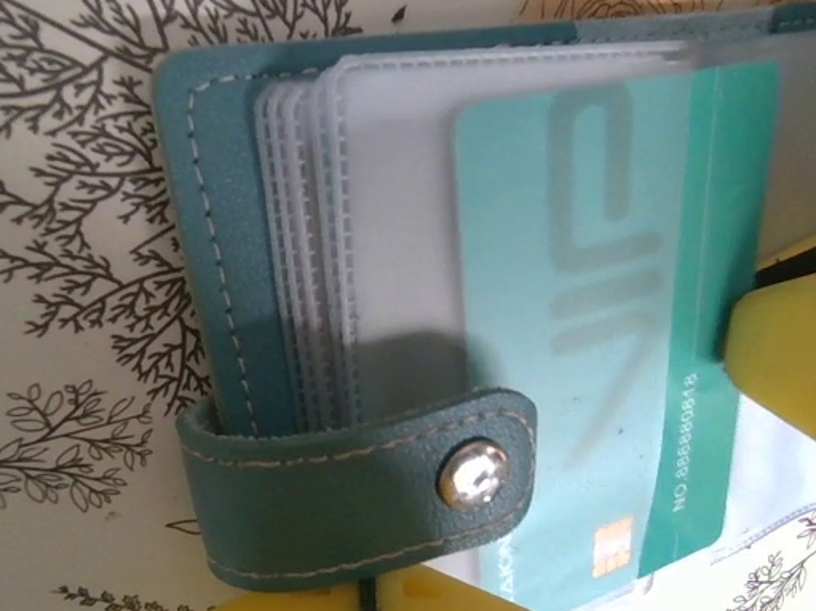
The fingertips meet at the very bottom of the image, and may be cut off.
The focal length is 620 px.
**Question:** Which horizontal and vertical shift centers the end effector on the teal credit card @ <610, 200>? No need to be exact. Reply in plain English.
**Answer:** 3 cm right and 5 cm up to line up with the teal credit card @ <610, 200>.

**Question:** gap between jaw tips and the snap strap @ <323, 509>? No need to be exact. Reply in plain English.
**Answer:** That's about 3 cm.

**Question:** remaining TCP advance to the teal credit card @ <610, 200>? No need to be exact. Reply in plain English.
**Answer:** Approximately 2 cm.

